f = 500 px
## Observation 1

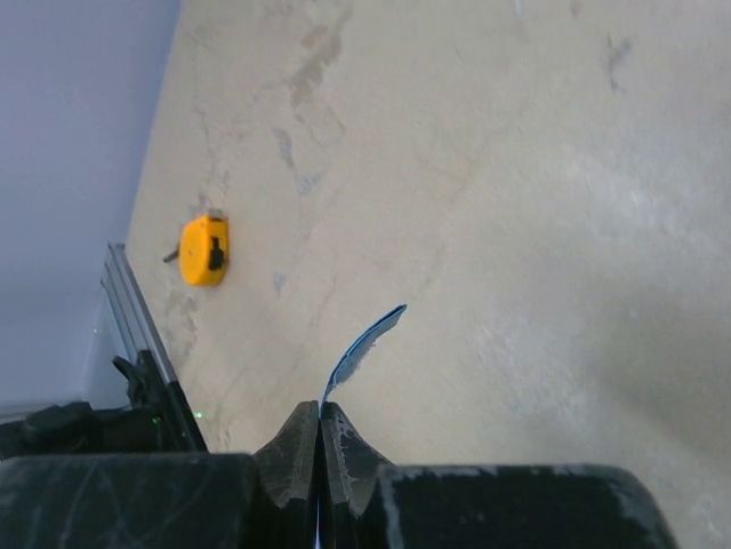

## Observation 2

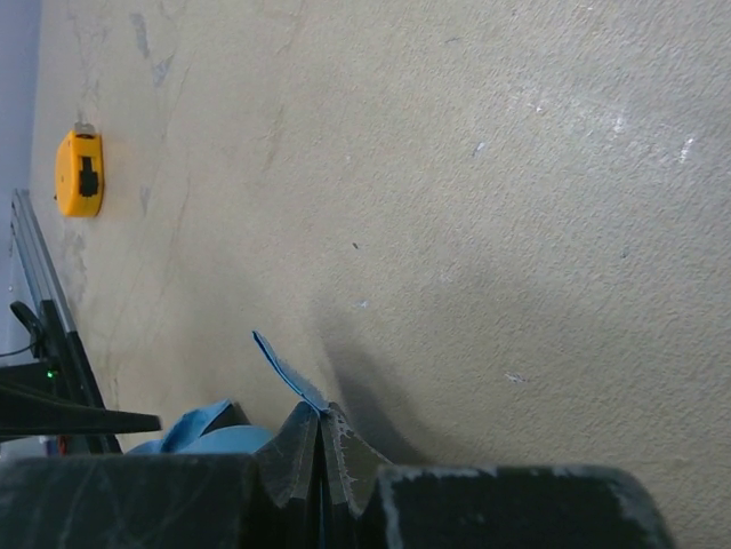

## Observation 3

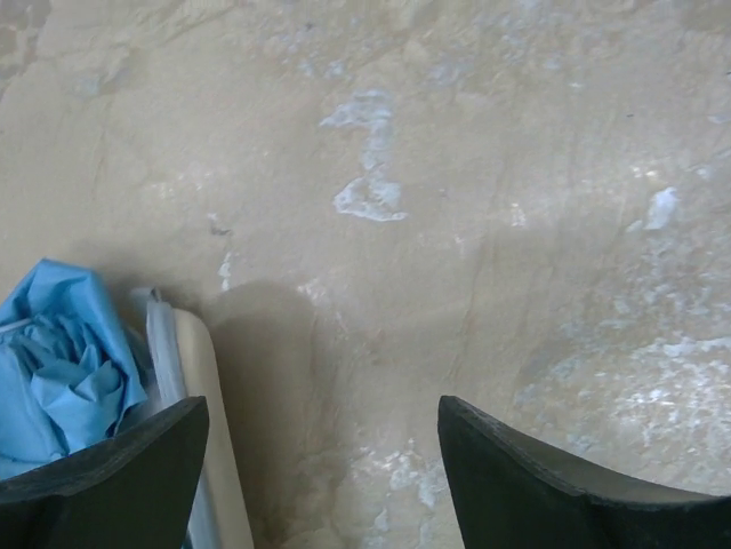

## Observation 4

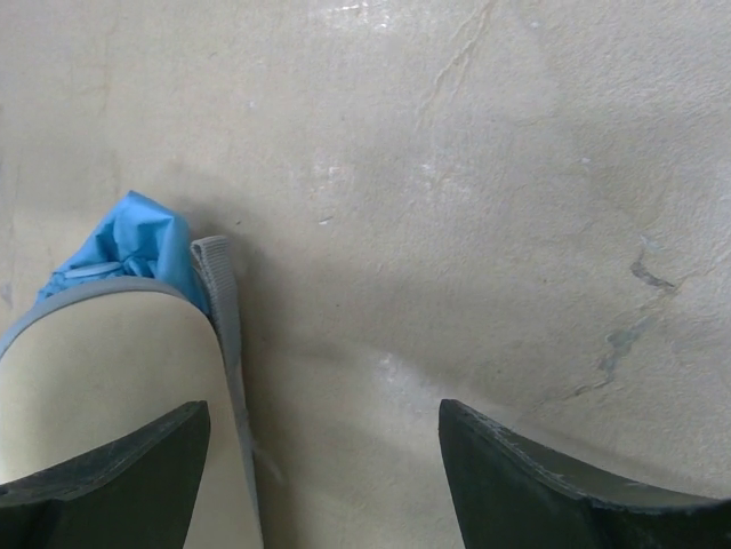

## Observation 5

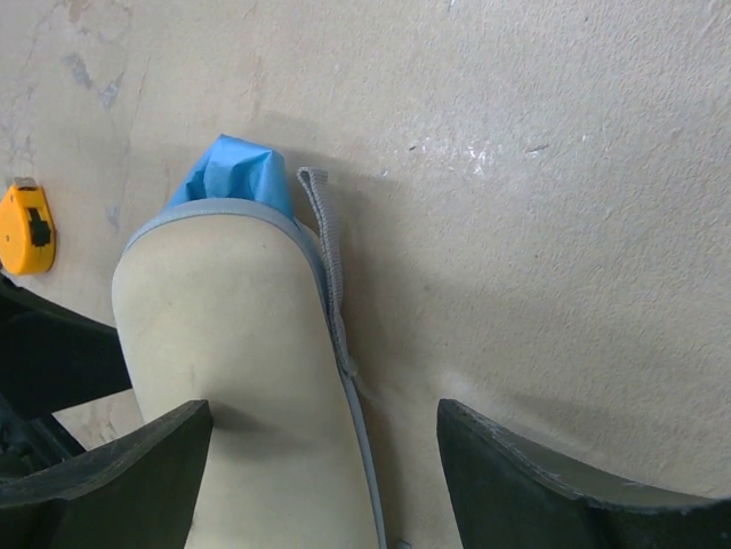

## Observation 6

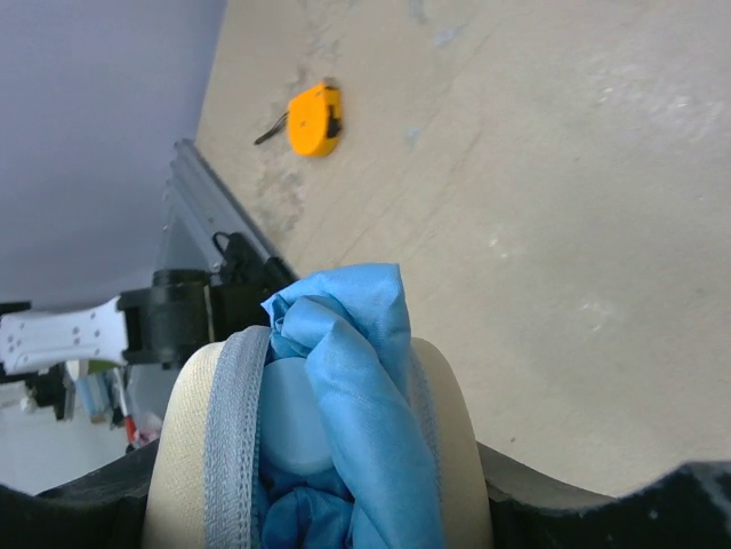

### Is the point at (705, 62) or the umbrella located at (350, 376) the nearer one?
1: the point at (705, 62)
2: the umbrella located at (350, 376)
2: the umbrella located at (350, 376)

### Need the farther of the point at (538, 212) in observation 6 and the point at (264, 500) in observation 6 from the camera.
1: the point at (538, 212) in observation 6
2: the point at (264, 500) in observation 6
1: the point at (538, 212) in observation 6

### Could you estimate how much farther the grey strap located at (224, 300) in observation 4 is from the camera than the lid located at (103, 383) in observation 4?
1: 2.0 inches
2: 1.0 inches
1: 2.0 inches

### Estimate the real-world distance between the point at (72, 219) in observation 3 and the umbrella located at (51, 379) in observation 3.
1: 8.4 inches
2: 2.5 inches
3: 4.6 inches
3: 4.6 inches

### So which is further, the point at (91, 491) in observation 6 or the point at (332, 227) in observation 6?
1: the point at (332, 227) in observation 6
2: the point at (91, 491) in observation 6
1: the point at (332, 227) in observation 6

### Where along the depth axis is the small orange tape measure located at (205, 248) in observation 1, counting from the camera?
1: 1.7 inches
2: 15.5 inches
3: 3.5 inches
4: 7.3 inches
2: 15.5 inches

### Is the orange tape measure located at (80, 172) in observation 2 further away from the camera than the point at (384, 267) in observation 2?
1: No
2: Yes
2: Yes

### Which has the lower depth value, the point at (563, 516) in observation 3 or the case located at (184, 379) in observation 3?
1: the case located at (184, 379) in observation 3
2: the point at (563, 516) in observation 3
2: the point at (563, 516) in observation 3

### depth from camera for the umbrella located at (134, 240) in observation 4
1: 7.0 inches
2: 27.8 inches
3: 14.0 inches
1: 7.0 inches

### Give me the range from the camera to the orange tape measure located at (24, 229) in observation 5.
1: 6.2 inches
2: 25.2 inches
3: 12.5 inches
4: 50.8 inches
3: 12.5 inches

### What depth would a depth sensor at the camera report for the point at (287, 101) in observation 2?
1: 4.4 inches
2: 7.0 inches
2: 7.0 inches

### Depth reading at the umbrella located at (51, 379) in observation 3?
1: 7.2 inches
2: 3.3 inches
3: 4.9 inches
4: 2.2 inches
1: 7.2 inches

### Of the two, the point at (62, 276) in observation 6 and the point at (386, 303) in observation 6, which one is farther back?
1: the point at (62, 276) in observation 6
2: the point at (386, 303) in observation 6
1: the point at (62, 276) in observation 6

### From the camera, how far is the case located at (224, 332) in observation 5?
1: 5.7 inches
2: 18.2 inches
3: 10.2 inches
1: 5.7 inches

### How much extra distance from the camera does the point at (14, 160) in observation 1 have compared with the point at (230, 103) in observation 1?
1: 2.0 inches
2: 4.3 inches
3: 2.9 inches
2: 4.3 inches

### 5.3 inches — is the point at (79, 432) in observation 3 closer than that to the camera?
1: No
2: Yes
1: No

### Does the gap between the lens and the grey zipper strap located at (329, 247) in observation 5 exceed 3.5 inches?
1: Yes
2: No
1: Yes

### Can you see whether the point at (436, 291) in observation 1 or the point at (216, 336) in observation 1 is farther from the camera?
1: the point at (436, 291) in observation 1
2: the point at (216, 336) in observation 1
2: the point at (216, 336) in observation 1

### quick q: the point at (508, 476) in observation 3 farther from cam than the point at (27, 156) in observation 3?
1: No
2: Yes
1: No

